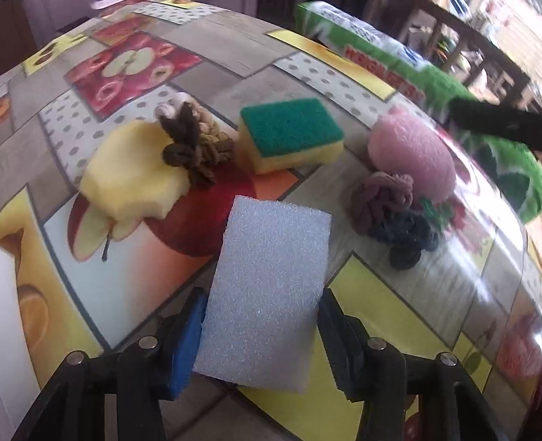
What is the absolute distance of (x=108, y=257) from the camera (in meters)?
0.124

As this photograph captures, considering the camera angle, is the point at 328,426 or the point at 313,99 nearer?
the point at 328,426

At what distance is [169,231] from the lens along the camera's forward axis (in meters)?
0.137

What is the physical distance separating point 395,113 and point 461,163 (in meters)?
0.116

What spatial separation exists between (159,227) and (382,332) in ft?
0.467

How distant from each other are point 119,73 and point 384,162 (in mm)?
264

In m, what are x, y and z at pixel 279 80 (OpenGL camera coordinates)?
(0.009, 0.127, -0.209)

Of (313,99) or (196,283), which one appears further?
(313,99)

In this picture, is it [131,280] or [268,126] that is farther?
[268,126]

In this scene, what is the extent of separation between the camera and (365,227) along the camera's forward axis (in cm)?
15.1

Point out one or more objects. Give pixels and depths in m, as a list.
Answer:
- fruit-print tablecloth (389,316): 0.132 m
- white foam block (268,291): 0.108 m
- green-topped scouring sponge (291,135): 0.146 m
- pink puff (414,153): 0.139 m
- yellow sponge (131,174): 0.119 m

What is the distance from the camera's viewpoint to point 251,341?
0.098m

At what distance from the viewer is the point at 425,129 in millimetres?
152

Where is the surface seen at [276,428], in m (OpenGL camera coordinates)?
(0.004, -0.102, -0.095)

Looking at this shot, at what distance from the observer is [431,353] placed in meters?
0.123

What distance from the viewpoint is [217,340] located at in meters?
0.097

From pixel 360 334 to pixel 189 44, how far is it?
30.6cm

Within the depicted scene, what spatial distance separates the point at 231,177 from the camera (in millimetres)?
158
